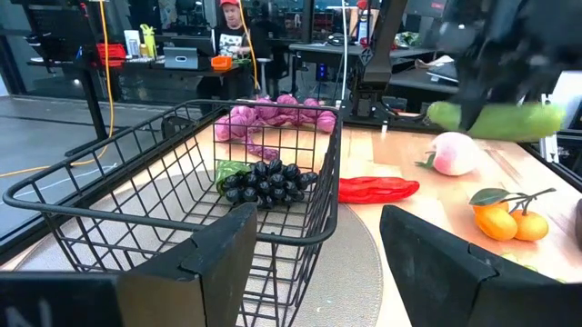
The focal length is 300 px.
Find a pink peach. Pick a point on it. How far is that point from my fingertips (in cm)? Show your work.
Where the fingertips would meet: pixel (320, 216), depth: about 11.0 cm
Pink peach: pixel (453, 153), depth: about 51.2 cm
Forward = object depth - fingertip depth = 51.2 - 11.0 = 40.2 cm
Right of the fingertips: about 27.0 cm
Down from the fingertips: about -4.0 cm
Straight-line distance = sqrt(forward^2 + right^2 + down^2) = sqrt(40.2^2 + 27.0^2 + (-4.0)^2) = 48.6 cm
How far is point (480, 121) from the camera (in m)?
0.320
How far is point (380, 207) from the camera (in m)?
0.438
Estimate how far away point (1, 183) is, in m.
1.852
